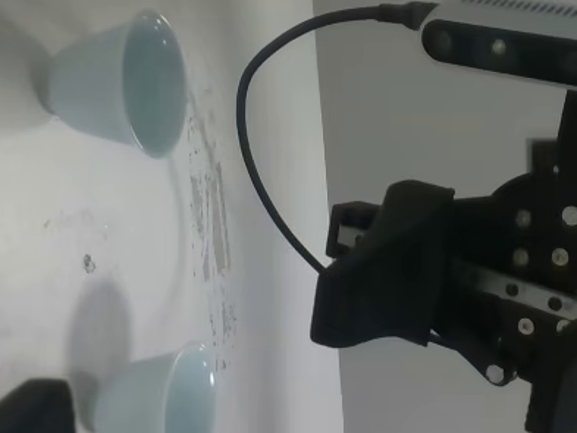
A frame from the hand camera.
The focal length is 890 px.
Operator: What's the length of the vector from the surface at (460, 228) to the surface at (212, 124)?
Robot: ~27.3 cm
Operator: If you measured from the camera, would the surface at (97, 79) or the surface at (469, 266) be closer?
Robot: the surface at (469, 266)
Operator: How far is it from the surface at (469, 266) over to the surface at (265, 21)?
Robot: ~39.5 cm
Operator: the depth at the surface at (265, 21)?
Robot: ~63.7 cm
